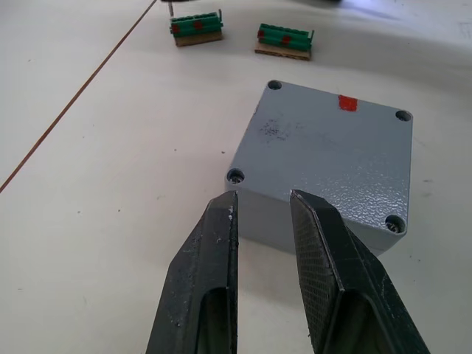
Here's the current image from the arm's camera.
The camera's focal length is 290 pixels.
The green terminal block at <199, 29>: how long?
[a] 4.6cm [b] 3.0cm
[a]
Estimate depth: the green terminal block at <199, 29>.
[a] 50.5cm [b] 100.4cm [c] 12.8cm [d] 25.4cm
[d]
